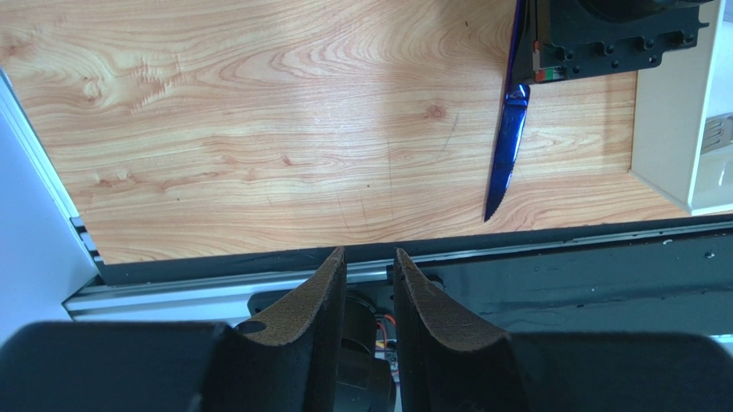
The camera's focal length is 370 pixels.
| point [250, 121] z distance from camera | 31.0 cm |
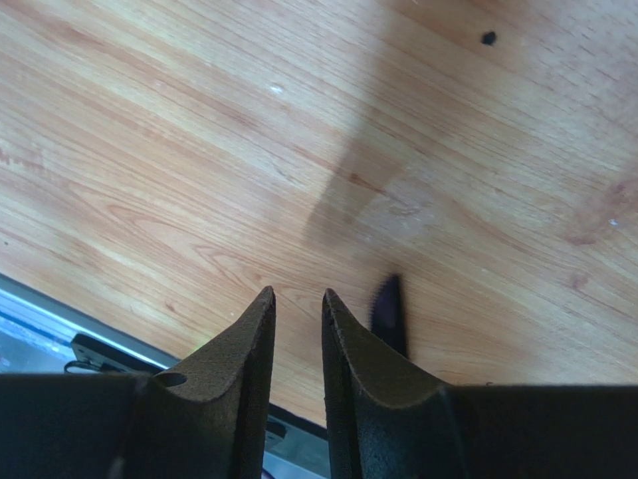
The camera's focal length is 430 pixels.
| point [162, 286] z distance from camera | 23.7 cm |
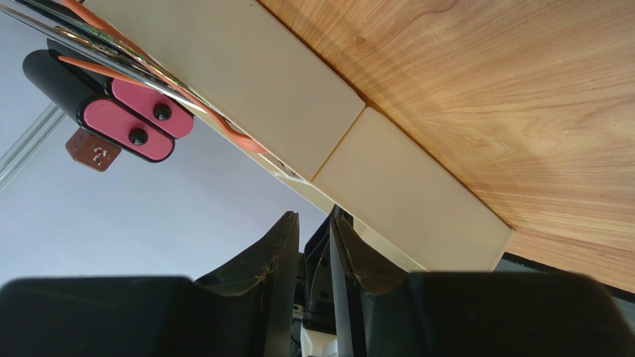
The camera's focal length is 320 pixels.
| point [603, 271] z distance from camera | 22.6 cm |
